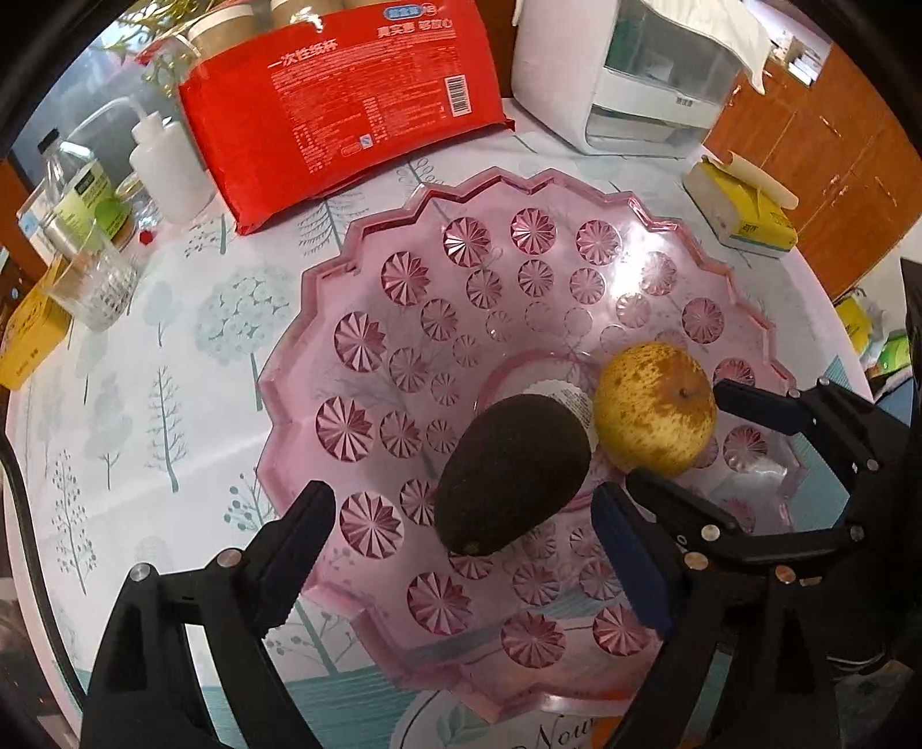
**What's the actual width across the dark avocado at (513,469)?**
~5.0 cm

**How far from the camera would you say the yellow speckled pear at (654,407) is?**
~14.2 cm

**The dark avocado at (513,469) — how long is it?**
~7.3 cm

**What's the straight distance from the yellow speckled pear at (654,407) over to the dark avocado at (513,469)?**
~7.1 cm

